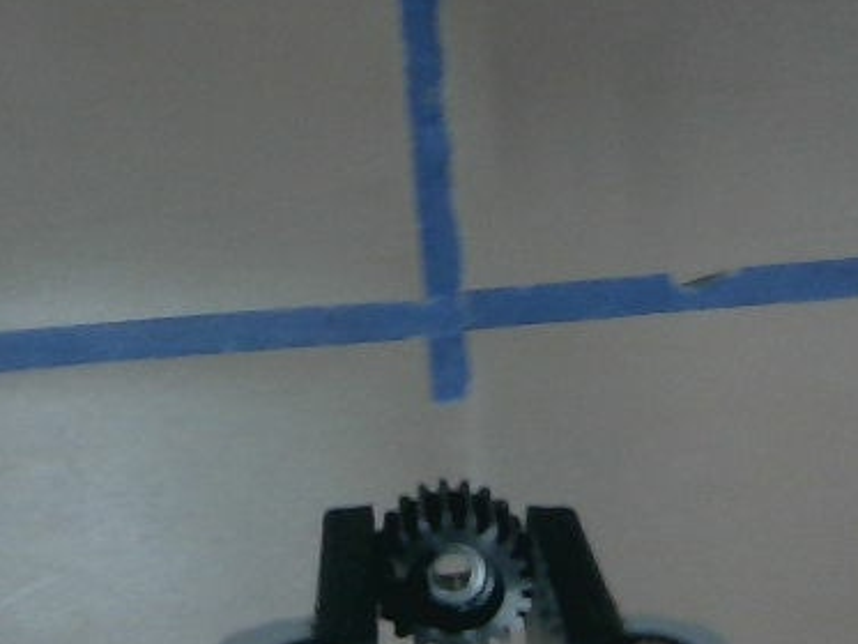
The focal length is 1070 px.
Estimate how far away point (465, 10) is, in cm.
24.4
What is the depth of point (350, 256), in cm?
25.3
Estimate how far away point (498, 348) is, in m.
0.26
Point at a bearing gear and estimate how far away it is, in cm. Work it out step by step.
Position in the image: (454, 548)
Opposite edges: (383, 571), (528, 566)
Size in the image = sqrt((528 - 383)^2 + (571 - 566)^2) = 145 px
Physical size ≈ 1.9 cm
Distance = focal length * physical size / size in the image = 1070 * 1.9 / 145 = 14.0 cm
